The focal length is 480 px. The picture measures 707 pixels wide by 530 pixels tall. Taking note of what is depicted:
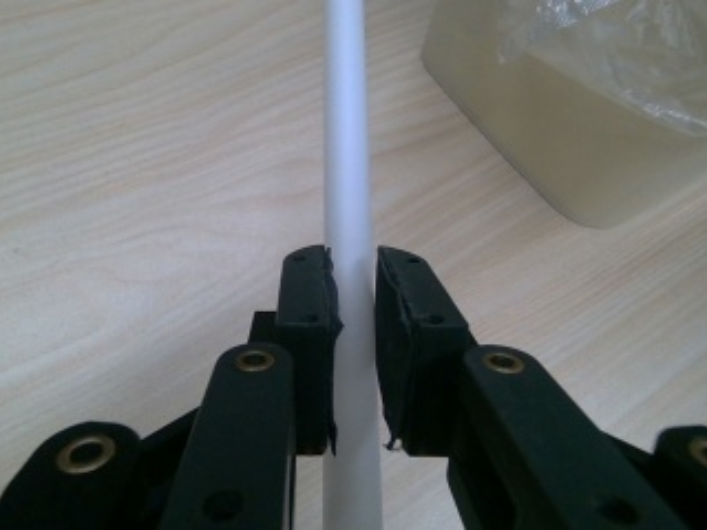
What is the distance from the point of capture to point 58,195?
18.6 cm

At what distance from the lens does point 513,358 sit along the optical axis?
0.251 ft

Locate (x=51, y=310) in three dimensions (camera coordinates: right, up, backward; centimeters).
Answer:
(-11.0, -1.7, -16.5)

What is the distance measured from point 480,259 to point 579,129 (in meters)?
0.063

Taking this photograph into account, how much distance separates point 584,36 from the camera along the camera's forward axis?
152mm

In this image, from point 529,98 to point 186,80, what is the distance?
15.7 centimetres

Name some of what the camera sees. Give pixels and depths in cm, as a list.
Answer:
- white stick (350, 166): 12.0 cm
- tub (573, 122): 19.3 cm

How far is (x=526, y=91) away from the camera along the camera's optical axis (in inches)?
8.08

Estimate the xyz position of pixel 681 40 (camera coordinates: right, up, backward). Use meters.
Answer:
(0.095, 0.066, -0.148)

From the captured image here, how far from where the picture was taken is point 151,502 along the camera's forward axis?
0.197ft

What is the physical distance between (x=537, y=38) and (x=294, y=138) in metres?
0.109

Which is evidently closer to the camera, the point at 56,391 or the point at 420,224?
the point at 56,391

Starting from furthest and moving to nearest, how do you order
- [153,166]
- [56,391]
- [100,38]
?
1. [100,38]
2. [153,166]
3. [56,391]

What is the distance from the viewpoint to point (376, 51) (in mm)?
260

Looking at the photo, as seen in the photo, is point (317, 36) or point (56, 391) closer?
point (56, 391)

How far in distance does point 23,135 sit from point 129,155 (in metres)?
0.047

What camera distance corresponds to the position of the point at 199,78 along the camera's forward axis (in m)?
0.229

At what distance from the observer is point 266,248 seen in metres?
0.194
